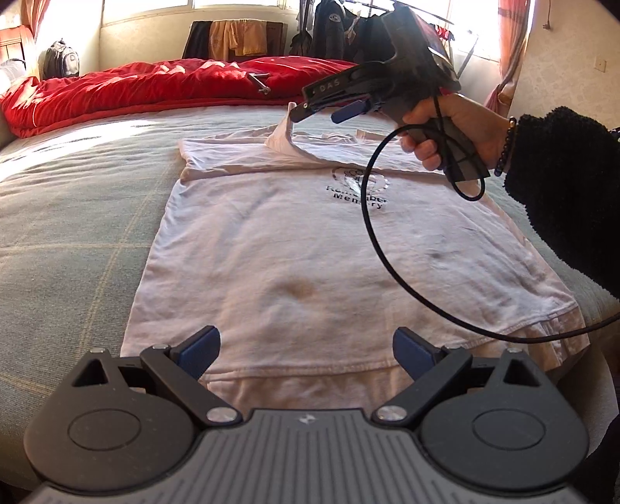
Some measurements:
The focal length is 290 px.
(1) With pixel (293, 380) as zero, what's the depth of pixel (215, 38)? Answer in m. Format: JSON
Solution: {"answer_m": 1.181}
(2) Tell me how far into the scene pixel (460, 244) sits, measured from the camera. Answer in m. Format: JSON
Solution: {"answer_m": 0.291}
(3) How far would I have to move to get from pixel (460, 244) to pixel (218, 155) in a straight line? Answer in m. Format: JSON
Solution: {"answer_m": 0.340}
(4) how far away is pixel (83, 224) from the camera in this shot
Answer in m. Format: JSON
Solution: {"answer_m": 0.244}
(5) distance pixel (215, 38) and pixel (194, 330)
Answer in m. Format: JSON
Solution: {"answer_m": 1.923}
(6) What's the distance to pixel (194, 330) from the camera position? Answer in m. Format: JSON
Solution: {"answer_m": 0.172}
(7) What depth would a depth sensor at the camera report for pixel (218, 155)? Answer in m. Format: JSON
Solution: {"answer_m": 0.382}
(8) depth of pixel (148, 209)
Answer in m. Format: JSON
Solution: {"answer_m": 0.276}
